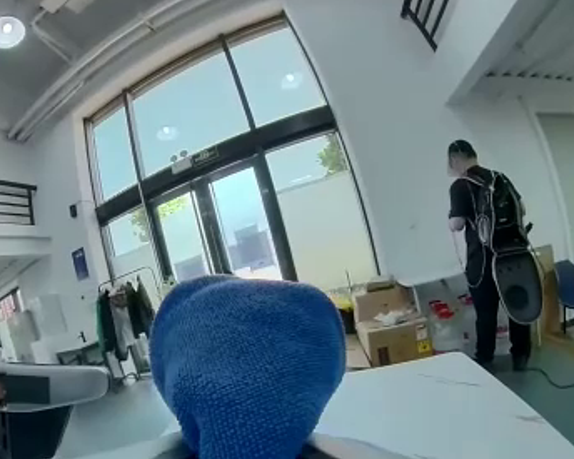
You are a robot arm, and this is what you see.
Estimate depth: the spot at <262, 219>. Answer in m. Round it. 2.95 meters
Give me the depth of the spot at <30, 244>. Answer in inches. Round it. 109 inches
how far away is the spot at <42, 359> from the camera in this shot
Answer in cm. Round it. 226 centimeters
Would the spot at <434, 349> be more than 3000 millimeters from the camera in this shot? No
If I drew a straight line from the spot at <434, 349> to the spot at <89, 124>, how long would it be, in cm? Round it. 544 centimeters
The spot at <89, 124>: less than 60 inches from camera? No
